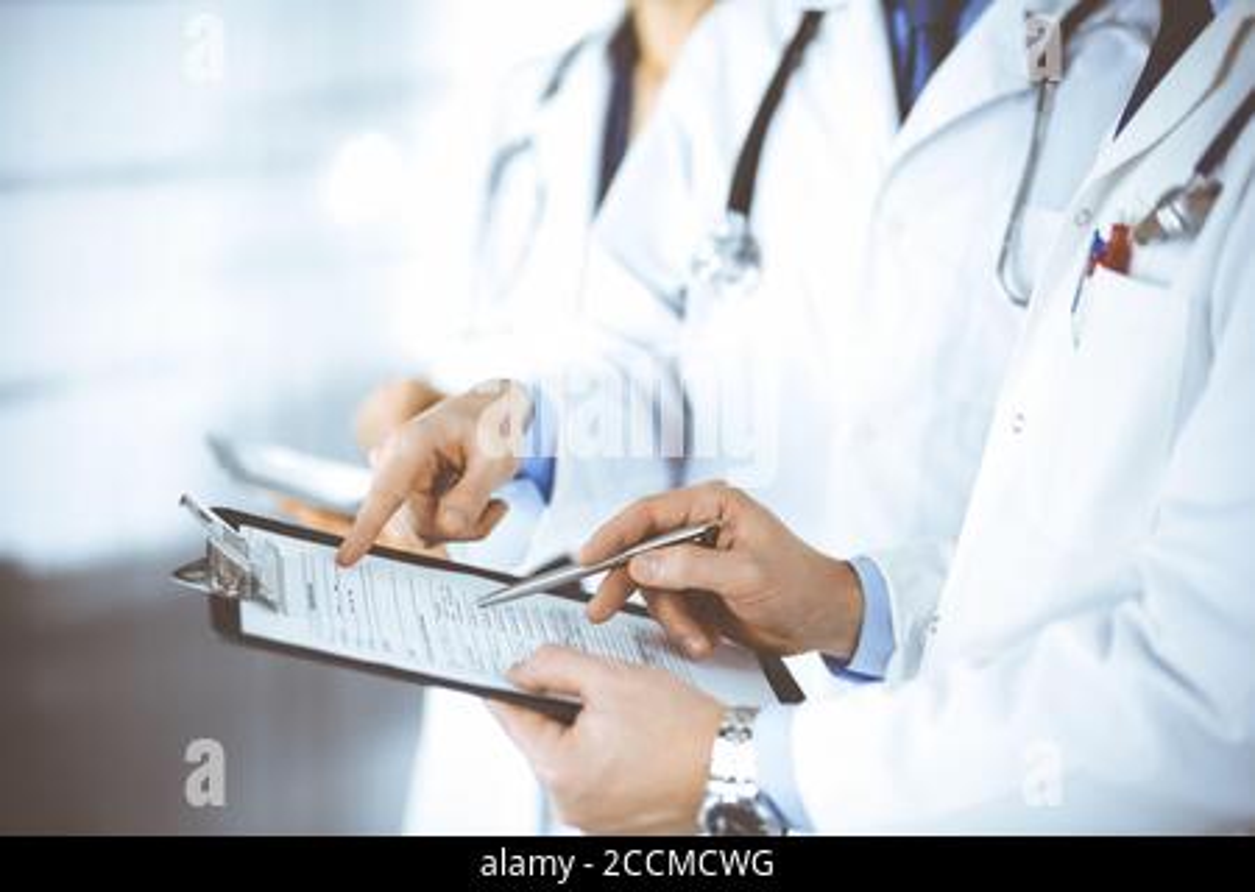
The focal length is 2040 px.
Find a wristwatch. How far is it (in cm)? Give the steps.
Location: (737, 784)
Edge pixels: (732, 709), (740, 834)
Size in pixels = √((740 − 732)² + (834 − 709)²) = 125 px
Physical size ≈ 6.1 cm
Distance = focal length × physical size / size in pixels = 2040 × 6.1 / 125 = 99.6 cm
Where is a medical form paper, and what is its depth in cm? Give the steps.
Location: (464, 628)
Edge pixels: (241, 606), (765, 678)
Size in pixels = √((765 − 241)² + (678 − 606)²) = 529 px
Physical size ≈ 26.1 cm
Distance = focal length × physical size / size in pixels = 2040 × 26.1 / 529 = 100.7 cm
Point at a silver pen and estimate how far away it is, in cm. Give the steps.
Location: (598, 567)
Edge pixels: (478, 603), (718, 528)
Size in pixels = √((718 − 478)² + (603 − 528)²) = 251 px
Physical size ≈ 13.2 cm
Distance = focal length × physical size / size in pixels = 2040 × 13.2 / 251 = 107.3 cm
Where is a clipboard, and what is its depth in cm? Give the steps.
Location: (252, 586)
Edge pixels: (179, 570), (799, 698)
Size in pixels = √((799 − 179)² + (698 − 570)²) = 633 px
Physical size ≈ 31.0 cm
Distance = focal length × physical size / size in pixels = 2040 × 31.0 / 633 = 99.9 cm
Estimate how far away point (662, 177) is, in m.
1.15
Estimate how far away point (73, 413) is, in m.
1.15
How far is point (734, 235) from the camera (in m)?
1.13
